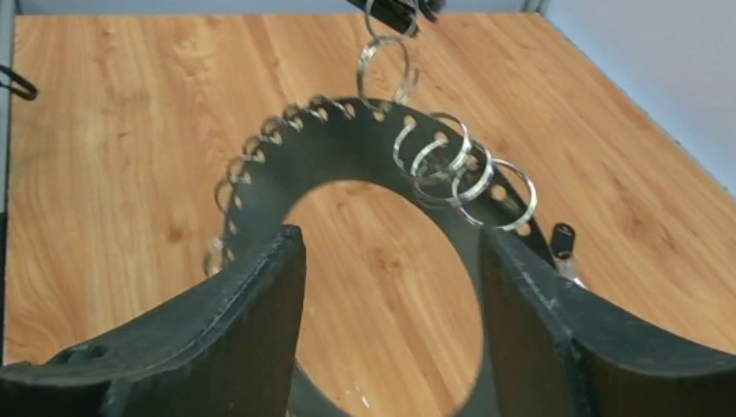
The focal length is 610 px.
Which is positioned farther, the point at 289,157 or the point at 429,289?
the point at 429,289

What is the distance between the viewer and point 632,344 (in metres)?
0.08

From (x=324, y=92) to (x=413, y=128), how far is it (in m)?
0.50

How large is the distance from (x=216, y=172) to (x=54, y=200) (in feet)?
0.42

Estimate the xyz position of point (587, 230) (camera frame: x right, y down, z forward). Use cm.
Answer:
(21.3, 2.1, 57.8)

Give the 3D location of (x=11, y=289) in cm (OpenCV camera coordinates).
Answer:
(-24.3, 5.5, 42.8)

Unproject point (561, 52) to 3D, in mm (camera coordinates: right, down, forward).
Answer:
(277, -222, 837)

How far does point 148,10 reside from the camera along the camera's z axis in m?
0.75

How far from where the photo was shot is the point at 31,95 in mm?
509

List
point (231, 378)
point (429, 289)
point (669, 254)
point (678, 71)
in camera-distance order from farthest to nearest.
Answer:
1. point (678, 71)
2. point (669, 254)
3. point (429, 289)
4. point (231, 378)

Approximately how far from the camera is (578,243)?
56.3 centimetres

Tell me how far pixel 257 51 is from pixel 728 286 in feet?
1.80

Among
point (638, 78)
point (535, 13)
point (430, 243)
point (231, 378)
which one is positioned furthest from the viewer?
point (535, 13)

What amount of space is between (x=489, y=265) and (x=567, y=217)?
0.48 meters

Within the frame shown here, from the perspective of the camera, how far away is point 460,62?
2.492 feet

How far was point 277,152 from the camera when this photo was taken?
18.9 centimetres

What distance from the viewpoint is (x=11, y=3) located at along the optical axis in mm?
663

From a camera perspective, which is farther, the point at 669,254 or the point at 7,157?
the point at 669,254

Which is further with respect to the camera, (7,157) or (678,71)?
(678,71)

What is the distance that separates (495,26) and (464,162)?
0.75 meters

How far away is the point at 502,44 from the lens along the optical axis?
32.27 inches

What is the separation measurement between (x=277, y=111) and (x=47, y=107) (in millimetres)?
209

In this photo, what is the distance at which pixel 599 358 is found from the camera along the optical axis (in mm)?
68
